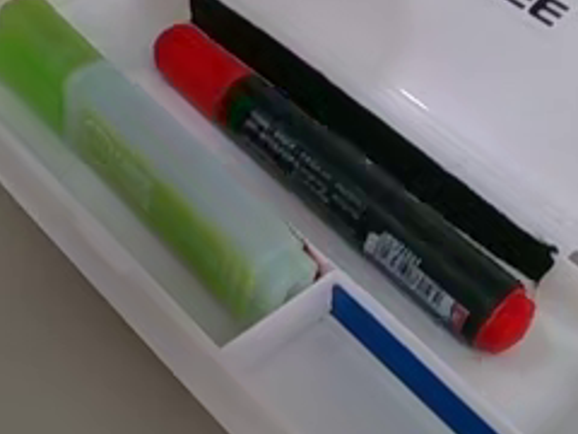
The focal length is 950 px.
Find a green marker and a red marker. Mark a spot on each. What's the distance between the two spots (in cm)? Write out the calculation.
Green marker: pixel (160, 172), depth: about 23.2 cm
Red marker: pixel (434, 264), depth: about 21.5 cm
Difference across the image: about 6.6 cm
Depth difference = 23.2 - 21.5 = 1.7 cm
Total distance = sqrt(difference across the image^2 + depth difference^2) = sqrt(6.6^2 + 1.7^2) = 6.8 cm
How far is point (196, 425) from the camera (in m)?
0.201
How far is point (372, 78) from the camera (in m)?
0.252
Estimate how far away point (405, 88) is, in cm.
24.7
